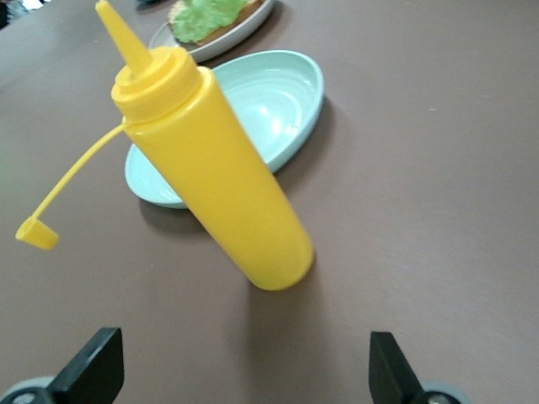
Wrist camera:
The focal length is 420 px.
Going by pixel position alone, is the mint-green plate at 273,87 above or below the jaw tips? Above
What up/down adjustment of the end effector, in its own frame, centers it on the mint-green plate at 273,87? 0.127 m up
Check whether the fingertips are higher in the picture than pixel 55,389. Yes
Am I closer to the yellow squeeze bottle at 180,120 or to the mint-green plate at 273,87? The yellow squeeze bottle
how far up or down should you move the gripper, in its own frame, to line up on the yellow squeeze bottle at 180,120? 0.086 m up
